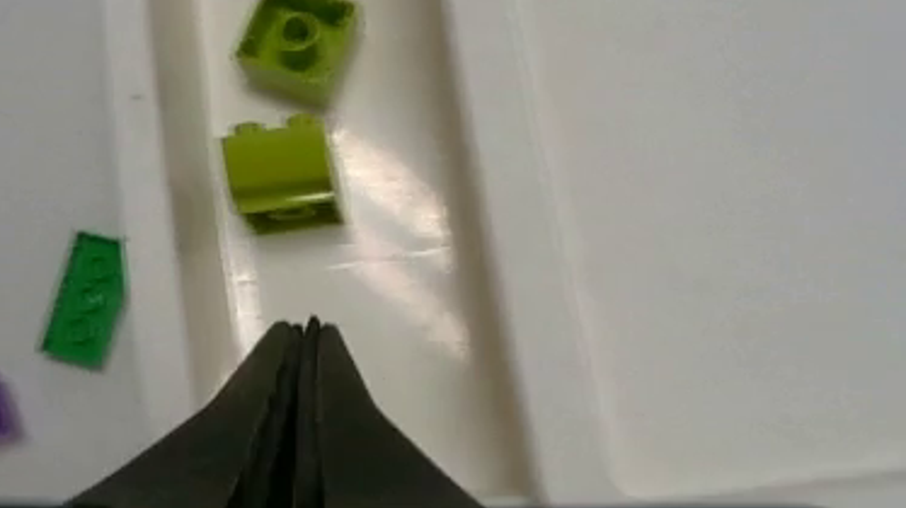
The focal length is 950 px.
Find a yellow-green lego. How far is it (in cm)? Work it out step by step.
Pixel: (277, 165)
Endpoints: (229, 183), (330, 167)
Size in pixels = √((330 - 229)² + (183 - 167)²) = 102 px
Actual size ≈ 3.0 cm
Depth = focal length · actual size / size in pixels = 950 · 3.0 / 102 = 27.9 cm
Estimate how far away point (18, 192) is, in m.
0.495
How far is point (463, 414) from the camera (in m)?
0.295
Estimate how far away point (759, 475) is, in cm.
21.4
